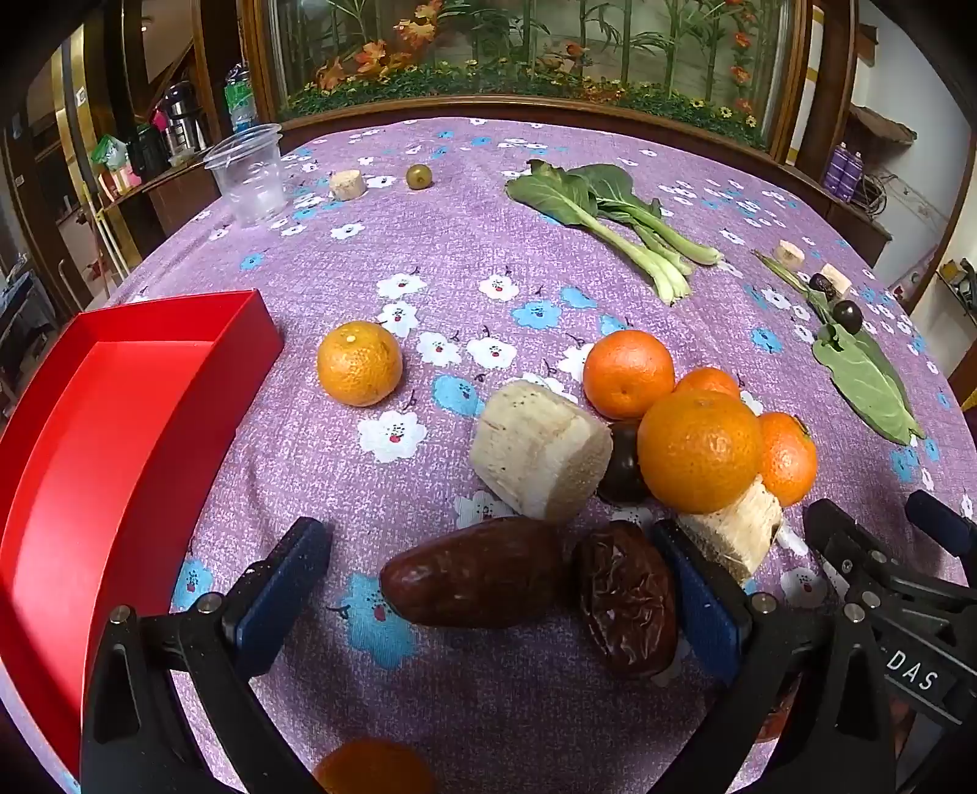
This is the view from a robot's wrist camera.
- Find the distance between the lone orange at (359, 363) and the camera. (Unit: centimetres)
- roughly 12.5 cm
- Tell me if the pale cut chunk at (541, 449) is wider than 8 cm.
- no
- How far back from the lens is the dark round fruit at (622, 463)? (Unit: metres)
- roughly 0.108 m
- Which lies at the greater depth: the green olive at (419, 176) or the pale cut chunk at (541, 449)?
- the green olive
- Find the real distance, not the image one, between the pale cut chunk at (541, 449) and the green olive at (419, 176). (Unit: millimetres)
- roughly 278 mm
